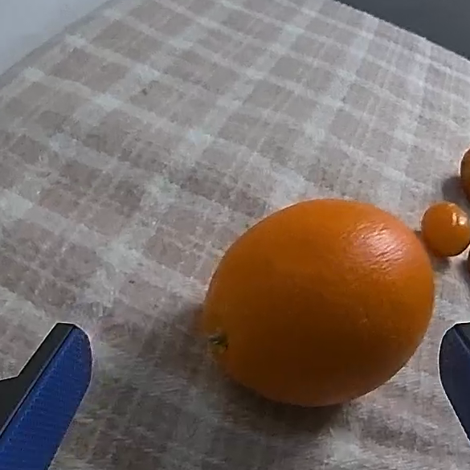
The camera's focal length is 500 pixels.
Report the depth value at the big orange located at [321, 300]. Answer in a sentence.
The big orange located at [321, 300] has a depth from the camera of 5.0 in.
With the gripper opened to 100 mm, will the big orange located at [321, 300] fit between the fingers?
yes
